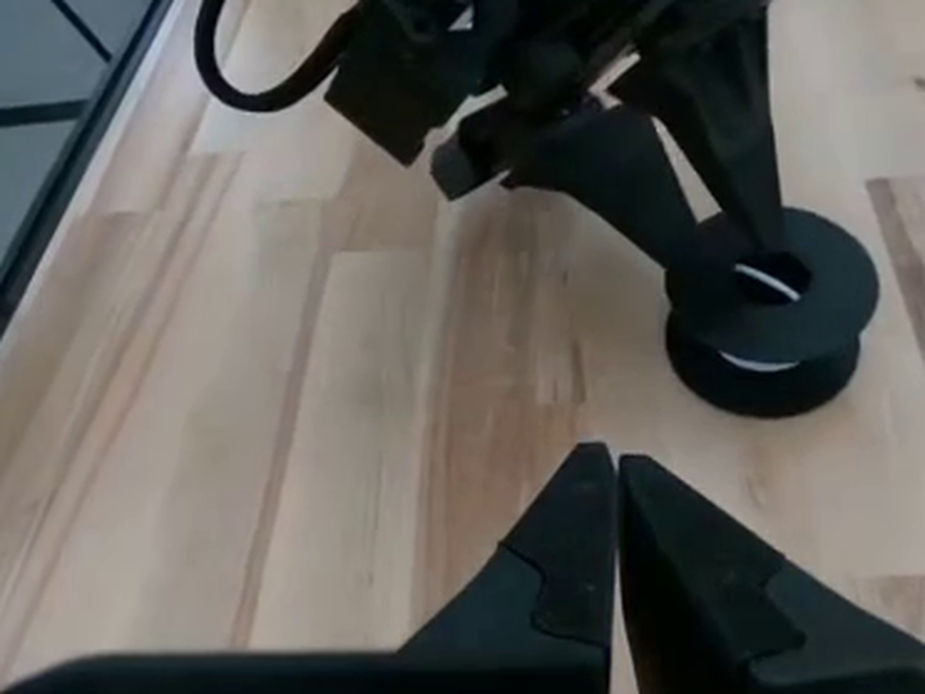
From the lens, the small black spool is about 252 millimeters away.
The physical width of the small black spool comes out to 62 millimeters.
